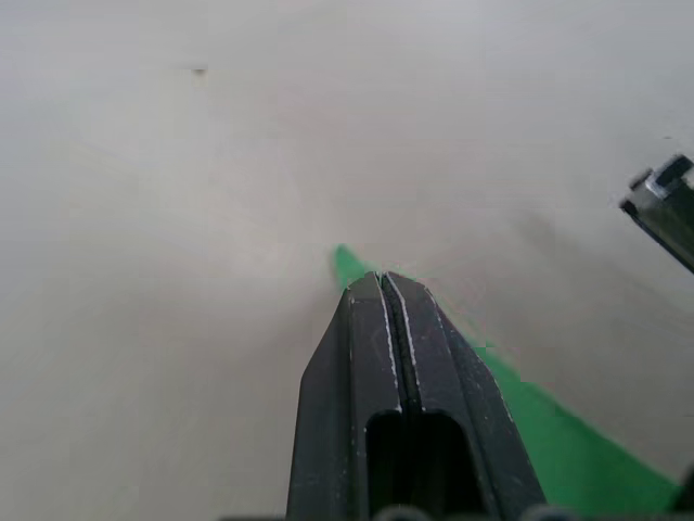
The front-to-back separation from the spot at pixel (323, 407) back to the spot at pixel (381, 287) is 0.02 m.
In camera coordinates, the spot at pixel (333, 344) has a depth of 0.07 m.
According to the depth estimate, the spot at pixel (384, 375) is 0.06 m from the camera.
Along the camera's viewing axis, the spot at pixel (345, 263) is 0.13 m out.
